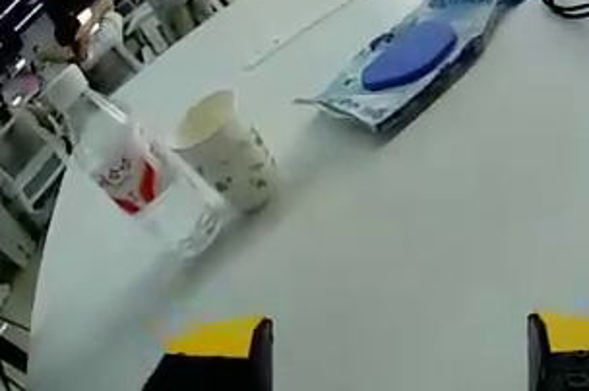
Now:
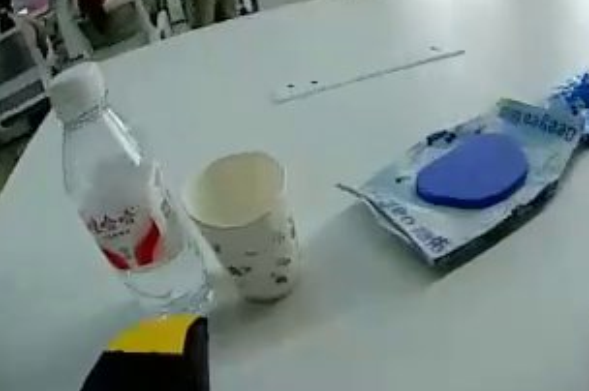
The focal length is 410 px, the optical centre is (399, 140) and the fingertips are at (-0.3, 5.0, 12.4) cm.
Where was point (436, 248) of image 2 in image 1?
[377, 116]
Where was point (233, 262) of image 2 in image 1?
[216, 177]
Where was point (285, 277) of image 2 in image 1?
[264, 181]
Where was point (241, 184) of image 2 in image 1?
[205, 114]
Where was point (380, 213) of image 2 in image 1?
[329, 108]
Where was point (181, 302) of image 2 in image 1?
[197, 237]
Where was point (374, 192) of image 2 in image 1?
[326, 96]
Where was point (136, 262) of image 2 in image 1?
[143, 201]
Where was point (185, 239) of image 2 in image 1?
[176, 173]
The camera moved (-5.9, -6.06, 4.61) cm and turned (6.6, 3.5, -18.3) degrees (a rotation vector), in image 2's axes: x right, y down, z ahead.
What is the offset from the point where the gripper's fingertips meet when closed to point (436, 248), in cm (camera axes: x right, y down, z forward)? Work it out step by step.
Same point in image 1: (377, 116)
Lens distortion: small
With the camera's turn undone = (377, 116) rotated by (-6.6, -3.5, 18.3) degrees = (353, 153)
Disparity in y = 153 − 248 = -95 px
Pixels from centre = 153 − 140 = 13 px
Depth = (focal length × move down − pixels from centre × move ahead) ÷ disparity = (410 × (-6.06) − 13 × 4.61) ÷ (-95) = (-2484.6 − 59.93) ÷ (-95) = -2544.53 ÷ (-95) = 26.8 cm
Right of the camera ≈ 2.5 cm
Down from the camera ≈ 7.2 cm
Offset = (right, down, depth) − fingertips = (2.5, 7.2, 26.8) − (-0.3, 5.0, 12.4) = (2.8, 2.2, 14.4) cm
If I closed now, would that point be between the fingertips? no
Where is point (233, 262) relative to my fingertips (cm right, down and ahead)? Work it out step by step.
Same point in image 1: (216, 177)
Lens distortion: too large to triangulate
Estimated depth ≈ 22.0 cm
Right of the camera ≈ -9.8 cm
Down from the camera ≈ 7.2 cm
Offset = (right, down, depth) − fingertips = (-9.8, 7.2, 22.0) − (-0.3, 5.0, 12.4) = (-9.5, 2.2, 9.6) cm
If I closed now, would that point be between the fingertips? no
